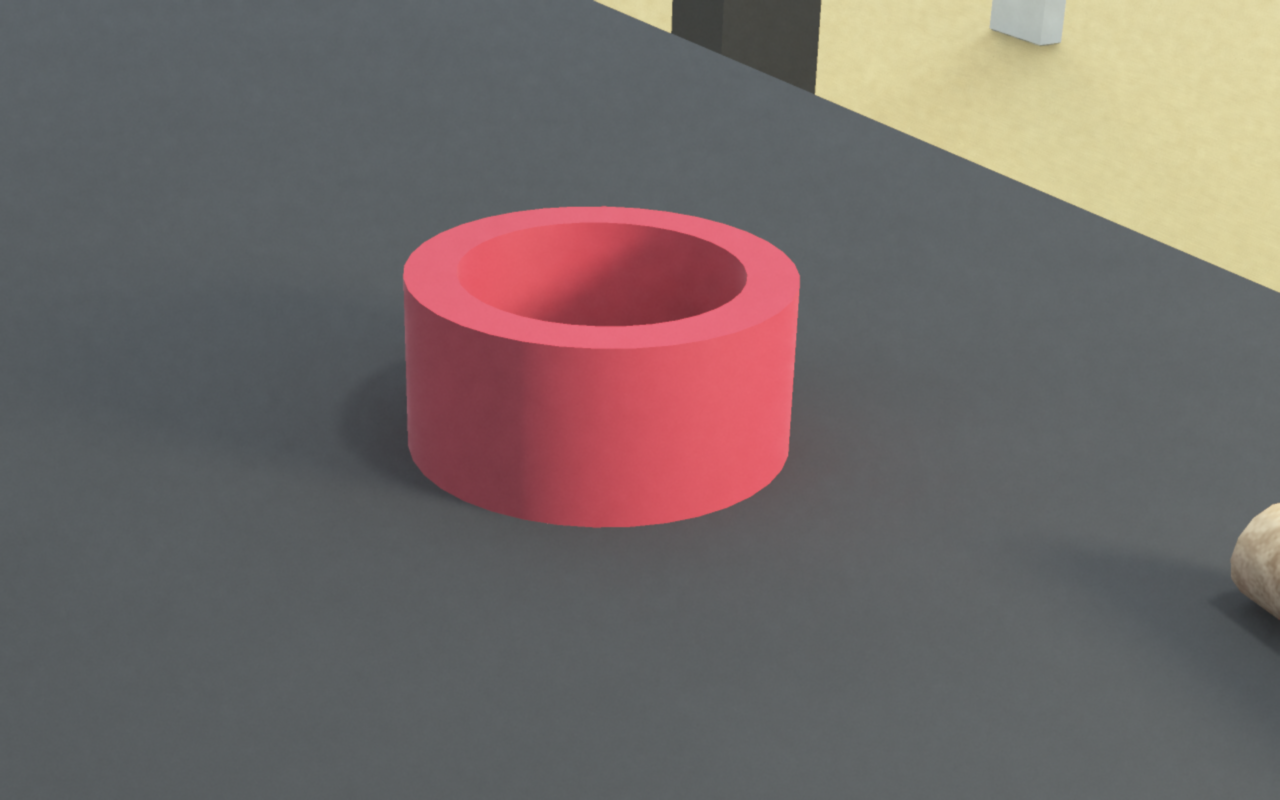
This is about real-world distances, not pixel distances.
<question>How far do you reckon point (x=480, y=314) is from point (x=773, y=48)?</question>
<answer>62.4 inches</answer>
<question>Less than 90 inches between the lens and point (x=476, y=13)?</question>
<answer>yes</answer>
<question>How far off is point (x=773, y=48) from whoever took this picture?</question>
<answer>78.2 inches</answer>
<question>what is distance of point (x=1248, y=245) to the camera</question>
<answer>102.3 inches</answer>
<question>What distance is point (x=539, y=218) from the camera at?</question>
<answer>20.4 inches</answer>
